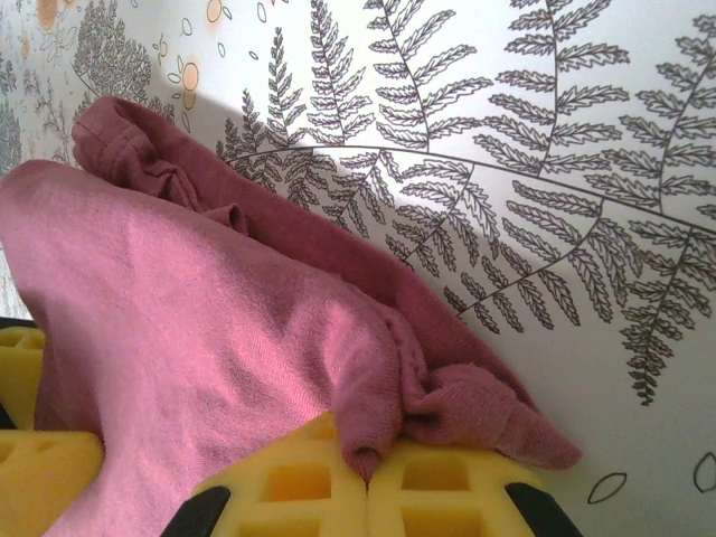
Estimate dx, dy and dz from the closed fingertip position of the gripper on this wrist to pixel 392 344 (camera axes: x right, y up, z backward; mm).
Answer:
(5, 21, 7)

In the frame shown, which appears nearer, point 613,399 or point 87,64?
point 613,399

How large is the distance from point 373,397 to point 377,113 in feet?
0.211

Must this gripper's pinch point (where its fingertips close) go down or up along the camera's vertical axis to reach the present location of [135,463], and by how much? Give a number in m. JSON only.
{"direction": "down", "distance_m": 0.025}

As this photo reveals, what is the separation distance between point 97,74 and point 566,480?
249 mm

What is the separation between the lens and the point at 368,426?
7.4 centimetres

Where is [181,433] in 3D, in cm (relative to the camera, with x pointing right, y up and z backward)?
(-5.0, -4.6, -12.1)

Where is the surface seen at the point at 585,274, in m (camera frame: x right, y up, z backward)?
(0.039, -0.001, -0.075)

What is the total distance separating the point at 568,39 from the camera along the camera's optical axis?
0.246 ft

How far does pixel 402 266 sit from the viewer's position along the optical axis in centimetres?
9.8

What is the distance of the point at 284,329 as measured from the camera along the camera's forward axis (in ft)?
0.318

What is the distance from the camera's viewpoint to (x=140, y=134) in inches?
5.40

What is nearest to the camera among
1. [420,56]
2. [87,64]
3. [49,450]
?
[420,56]

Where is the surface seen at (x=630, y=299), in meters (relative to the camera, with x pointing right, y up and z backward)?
(0.044, -0.005, -0.071)

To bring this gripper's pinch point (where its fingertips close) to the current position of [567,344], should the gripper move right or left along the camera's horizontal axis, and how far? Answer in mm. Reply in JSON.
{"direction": "right", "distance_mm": 36}

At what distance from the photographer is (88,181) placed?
0.424ft

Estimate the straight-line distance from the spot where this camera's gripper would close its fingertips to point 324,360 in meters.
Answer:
0.018

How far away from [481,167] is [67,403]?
0.532ft

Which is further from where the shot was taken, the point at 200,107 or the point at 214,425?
the point at 200,107

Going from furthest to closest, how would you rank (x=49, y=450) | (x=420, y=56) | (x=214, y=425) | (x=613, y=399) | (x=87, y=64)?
(x=87, y=64) → (x=49, y=450) → (x=214, y=425) → (x=420, y=56) → (x=613, y=399)

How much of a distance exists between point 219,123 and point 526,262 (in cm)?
11.0

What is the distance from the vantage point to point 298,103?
12.0 centimetres

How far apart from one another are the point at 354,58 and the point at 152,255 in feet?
0.238

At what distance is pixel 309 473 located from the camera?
71 mm

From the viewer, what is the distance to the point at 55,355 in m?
0.152

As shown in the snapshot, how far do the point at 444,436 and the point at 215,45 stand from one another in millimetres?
139

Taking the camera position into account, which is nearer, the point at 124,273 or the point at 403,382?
the point at 403,382
